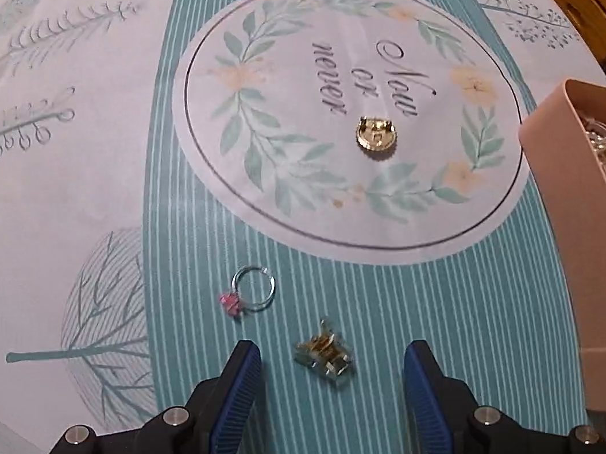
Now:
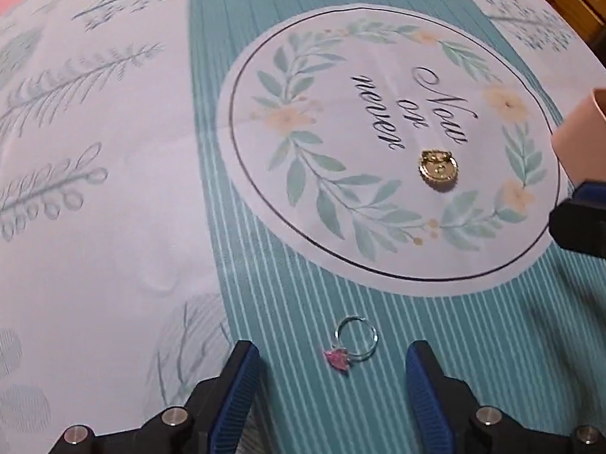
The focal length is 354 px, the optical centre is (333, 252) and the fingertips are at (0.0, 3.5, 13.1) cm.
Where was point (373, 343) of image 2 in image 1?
[269, 294]
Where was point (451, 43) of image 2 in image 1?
[429, 22]
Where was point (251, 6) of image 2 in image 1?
out of view
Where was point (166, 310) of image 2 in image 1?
[95, 236]
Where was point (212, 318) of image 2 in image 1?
[130, 249]
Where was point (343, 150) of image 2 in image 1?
[284, 110]
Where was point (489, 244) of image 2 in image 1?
[418, 219]
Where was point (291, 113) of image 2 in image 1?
[244, 72]
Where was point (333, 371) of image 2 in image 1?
[227, 317]
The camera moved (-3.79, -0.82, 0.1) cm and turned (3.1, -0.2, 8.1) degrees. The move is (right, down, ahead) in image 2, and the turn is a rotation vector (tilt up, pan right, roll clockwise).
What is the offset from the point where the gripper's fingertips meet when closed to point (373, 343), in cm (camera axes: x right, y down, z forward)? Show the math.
Same point in image 1: (269, 294)
Lens distortion: small
Corrected for the turn = (269, 294) rotated by (-3.1, 0.2, -8.1) degrees = (278, 322)
Parallax in x = 278 - 373 = -95 px
Pixels from centre = 278 - 333 = -55 px
Depth = (focal length * move right - pixels from centre * move ahead) / parallax = (354 * (-3.79) - (-55) * 0.1) / (-95) = (-1341.66 - (-5.5)) / (-95) = -1336.16 / (-95) = 14.1 cm
Right of the camera = (x - centre x) * depth / focal length = (373 - 333) * 14.1 / 354 = 1.6 cm
Down from the camera = (y - centre y) * depth / focal length = (343 - 252) * 14.1 / 354 = 3.6 cm
From the fingertips = (right, down, depth) - fingertips = (1.6, 3.6, 14.1) - (0.0, 3.5, 13.1) = (1.6, 0.1, 1.0) cm
Would the fingertips close on that exact spot? maybe
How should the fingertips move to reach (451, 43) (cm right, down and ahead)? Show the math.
Same point in image 1: (429, 22)
Lens distortion: too large to triangulate
Depth: about 20.5 cm
Right of the camera: about 8.2 cm
Down from the camera: about -14.6 cm
From the fingertips = (right, down, depth) - fingertips = (8.2, -14.6, 20.5) - (0.0, 3.5, 13.1) = (8.2, -18.1, 7.4) cm
Would the fingertips close on that exact spot? no
